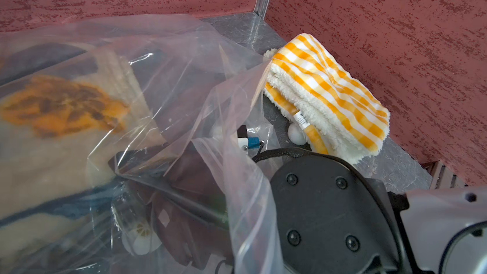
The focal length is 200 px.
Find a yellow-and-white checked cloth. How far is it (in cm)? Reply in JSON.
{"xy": [316, 95], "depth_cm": 35.2}
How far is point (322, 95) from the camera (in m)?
0.351
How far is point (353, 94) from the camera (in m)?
0.405
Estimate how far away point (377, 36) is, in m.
0.524
